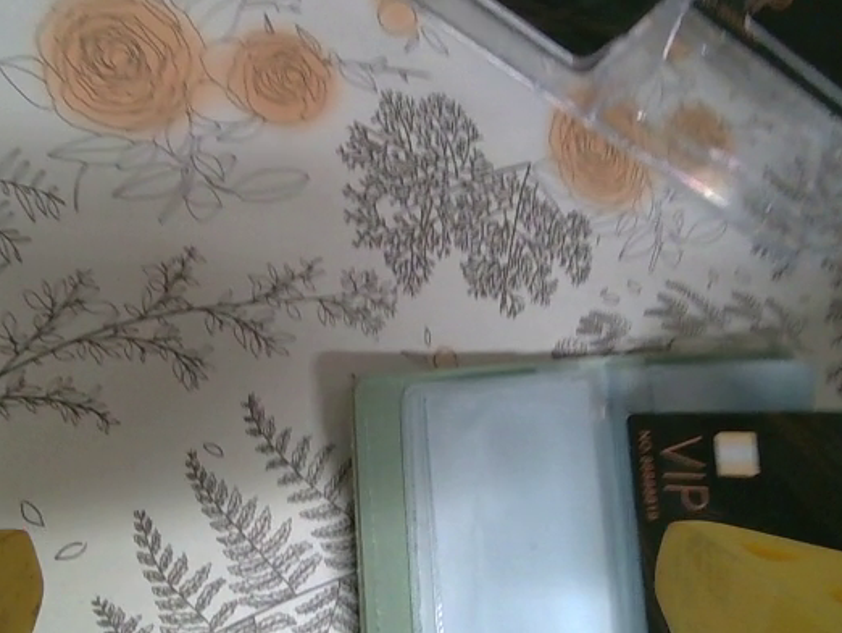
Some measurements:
How much farther forward along the gripper's pointing direction is the black card located at (789, 493) than the fingertips?
Answer:
Looks like 5.3 cm.
In which lateral direction, left or right, does the black card located at (789, 493) sit relative to the gripper?
Answer:
Right, no doubt.
